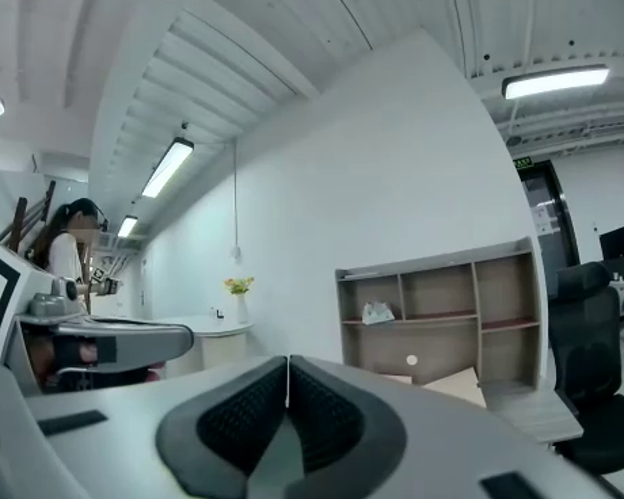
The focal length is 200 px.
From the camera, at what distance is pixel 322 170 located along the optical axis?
4.290 feet

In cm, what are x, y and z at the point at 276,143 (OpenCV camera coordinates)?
(-29.1, -90.0, 160.4)

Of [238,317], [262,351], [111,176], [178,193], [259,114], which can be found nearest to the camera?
[238,317]

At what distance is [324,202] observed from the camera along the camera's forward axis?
1.273 metres

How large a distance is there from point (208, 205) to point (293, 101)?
1424mm

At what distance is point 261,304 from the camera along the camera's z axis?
1.498 m

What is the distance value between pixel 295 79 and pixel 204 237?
1790mm

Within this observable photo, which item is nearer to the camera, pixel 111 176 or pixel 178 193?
pixel 111 176

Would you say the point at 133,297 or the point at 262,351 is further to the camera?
the point at 133,297

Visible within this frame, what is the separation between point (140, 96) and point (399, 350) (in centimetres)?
260.8

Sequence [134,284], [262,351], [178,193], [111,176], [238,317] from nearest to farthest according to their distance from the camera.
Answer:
[238,317] < [262,351] < [111,176] < [178,193] < [134,284]

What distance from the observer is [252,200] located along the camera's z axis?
1683mm

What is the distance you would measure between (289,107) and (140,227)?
418.9cm

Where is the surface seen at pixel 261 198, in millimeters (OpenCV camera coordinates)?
(-413, -421, 1623)

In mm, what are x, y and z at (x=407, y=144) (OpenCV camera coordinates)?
(523, -569, 1006)

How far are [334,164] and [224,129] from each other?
1.370 metres

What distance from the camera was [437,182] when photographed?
2.989ft

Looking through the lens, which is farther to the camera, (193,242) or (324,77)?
(193,242)

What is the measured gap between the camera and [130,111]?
49.11 inches

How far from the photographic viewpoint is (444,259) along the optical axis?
85.2 cm

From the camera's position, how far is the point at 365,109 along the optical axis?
3.816ft

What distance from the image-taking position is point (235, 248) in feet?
5.641

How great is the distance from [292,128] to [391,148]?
33.82 inches
